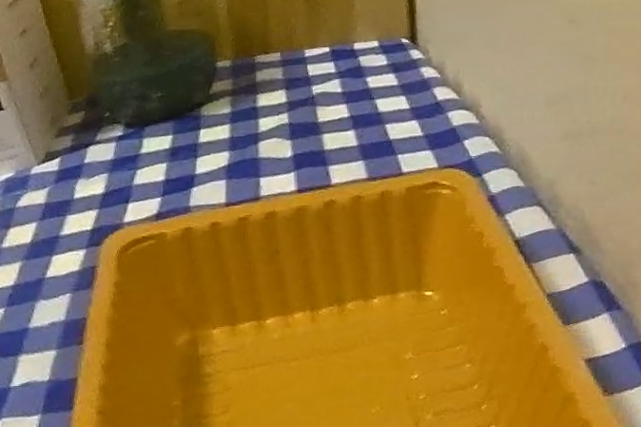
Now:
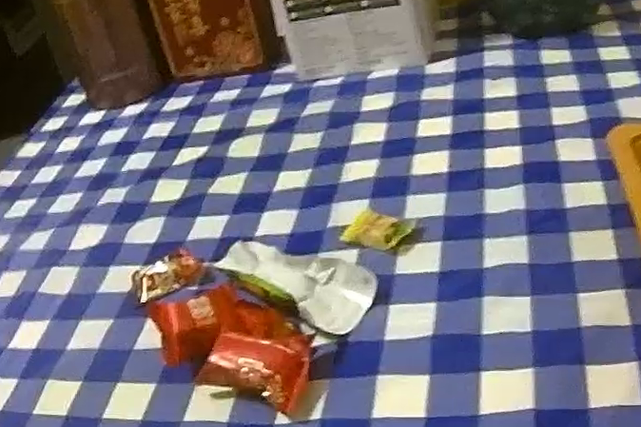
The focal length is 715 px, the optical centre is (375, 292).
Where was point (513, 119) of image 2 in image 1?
[90, 220]
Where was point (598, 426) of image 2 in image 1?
out of view
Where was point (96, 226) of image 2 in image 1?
out of view
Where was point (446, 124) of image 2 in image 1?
[30, 231]
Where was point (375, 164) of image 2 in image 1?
out of view
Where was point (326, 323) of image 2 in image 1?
out of view
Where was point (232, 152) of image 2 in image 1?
out of view
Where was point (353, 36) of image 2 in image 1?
out of view
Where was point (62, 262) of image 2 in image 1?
out of view
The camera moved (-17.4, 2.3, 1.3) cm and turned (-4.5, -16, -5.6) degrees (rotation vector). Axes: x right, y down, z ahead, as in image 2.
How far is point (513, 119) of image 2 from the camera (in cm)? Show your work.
In image 1: (90, 220)
Lens distortion: too large to triangulate
Depth by eye ≈ 55.5 cm
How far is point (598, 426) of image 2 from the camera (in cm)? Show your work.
In image 1: out of view, so can't triangulate
Depth by eye ≈ 32.8 cm
